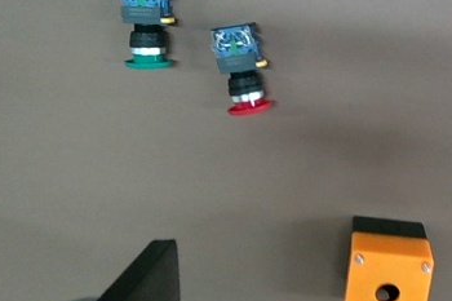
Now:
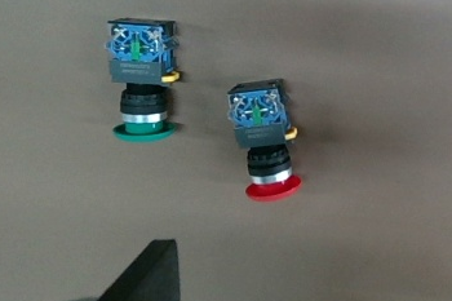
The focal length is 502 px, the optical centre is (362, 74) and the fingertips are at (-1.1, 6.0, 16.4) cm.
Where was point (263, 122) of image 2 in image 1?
[239, 52]
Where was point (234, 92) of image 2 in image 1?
[216, 29]
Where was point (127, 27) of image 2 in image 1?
out of view
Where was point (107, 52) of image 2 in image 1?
[119, 0]
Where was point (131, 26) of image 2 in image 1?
out of view
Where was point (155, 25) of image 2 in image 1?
out of view
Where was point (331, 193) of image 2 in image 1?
[295, 115]
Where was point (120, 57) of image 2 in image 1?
[129, 4]
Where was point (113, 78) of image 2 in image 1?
[123, 19]
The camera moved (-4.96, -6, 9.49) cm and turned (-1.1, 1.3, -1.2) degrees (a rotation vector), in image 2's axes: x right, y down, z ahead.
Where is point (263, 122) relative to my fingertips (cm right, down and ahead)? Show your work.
In image 1: (239, 52)
Lens distortion: small
Without the rotation = (239, 52) rotated by (1.1, -1.3, 1.2) degrees = (227, 39)
Shift in y = 39 - 122 = -83 px
Pixels from centre = 39 - 74 = -35 px
Depth = (focal length * move down - pixels from centre * move ahead) / shift = (502 * (-6) - (-35) * 9.49) / (-83) = (-3012 - (-332.15)) / (-83) = -2679.85 / (-83) = 32.3 cm
Right of the camera = (x - centre x) * depth / focal length = (263 - 362) * 32.3 / 502 = -6.4 cm
Down from the camera = (y - centre y) * depth / focal length = (122 - 74) * 32.3 / 502 = 3.1 cm
From the fingertips = (right, down, depth) - fingertips = (-6.4, 3.1, 32.3) - (-1.1, 6.0, 16.4) = (-5.3, -2.9, 15.9) cm
Is that point where the fingertips would close? no
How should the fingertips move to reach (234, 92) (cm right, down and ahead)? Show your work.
In image 1: (216, 29)
Lens distortion: small
Without the rotation = (216, 29) rotated by (1.1, -1.3, 1.2) degrees = (204, 16)
Shift in y = 16 - 92 = -76 px
Pixels from centre = 16 - 74 = -58 px
Depth = (focal length * move down - pixels from centre * move ahead) / shift = (502 * (-6) - (-58) * 9.49) / (-76) = (-3012 - (-550.42)) / (-76) = -2461.58 / (-76) = 32.4 cm
Right of the camera = (x - centre x) * depth / focal length = (234 - 362) * 32.4 / 502 = -8.3 cm
Down from the camera = (y - centre y) * depth / focal length = (92 - 74) * 32.4 / 502 = 1.2 cm
From the fingertips = (right, down, depth) - fingertips = (-8.3, 1.2, 32.4) - (-1.1, 6.0, 16.4) = (-7.2, -4.8, 16.0) cm
Is that point where the fingertips would close? no
